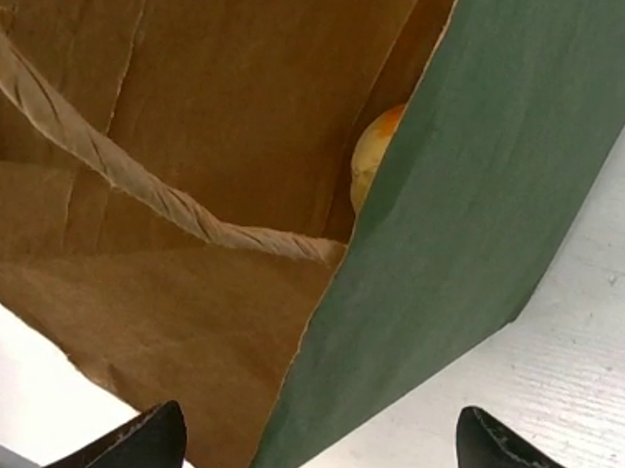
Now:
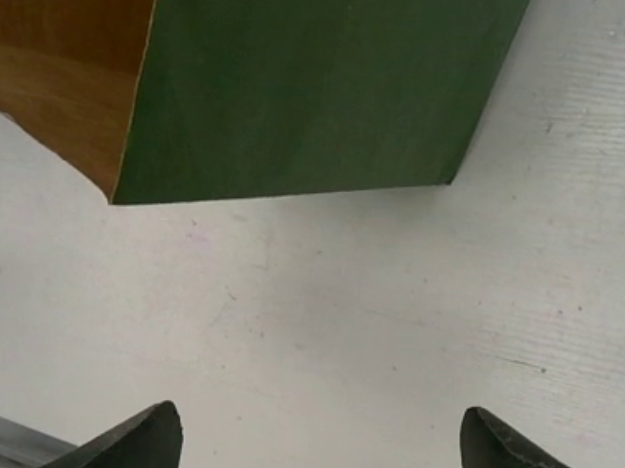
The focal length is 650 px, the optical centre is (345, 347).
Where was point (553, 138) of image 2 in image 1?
[616, 290]
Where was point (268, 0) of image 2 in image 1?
[374, 322]
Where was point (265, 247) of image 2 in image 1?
hidden
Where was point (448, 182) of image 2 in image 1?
[512, 320]
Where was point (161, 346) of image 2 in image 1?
hidden
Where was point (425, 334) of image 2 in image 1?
hidden
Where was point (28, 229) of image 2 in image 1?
hidden
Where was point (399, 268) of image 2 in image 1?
[456, 393]
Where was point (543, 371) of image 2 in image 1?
out of view
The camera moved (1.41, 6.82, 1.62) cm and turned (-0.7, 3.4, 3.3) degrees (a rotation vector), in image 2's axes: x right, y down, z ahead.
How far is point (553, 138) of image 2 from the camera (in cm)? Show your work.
Same point in image 1: (616, 290)
Lens distortion: small
Without the rotation = (616, 290) rotated by (0.7, -3.4, -3.3) degrees = (568, 269)
Disparity in y = 269 - 138 = 131 px
Pixels from centre = 269 - 347 = -78 px
Depth = (focal length · move down - pixels from centre · move ahead) / disparity = (650 · 6.82 - (-78) · 1.62) / 131 = (4433 - (-126.36)) / 131 = 4559.36 / 131 = 34.8 cm
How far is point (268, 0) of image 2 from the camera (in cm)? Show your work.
Same point in image 1: (374, 322)
Lens distortion: small
Without the rotation = (374, 322) rotated by (0.7, -3.4, -3.3) degrees = (334, 314)
Disparity in y = 314 - 0 = 314 px
Pixels from centre = 314 - 347 = -33 px
Depth = (focal length · move down - pixels from centre · move ahead) / disparity = (650 · 6.82 - (-33) · 1.62) / 314 = (4433 - (-53.46)) / 314 = 4486.46 / 314 = 14.3 cm
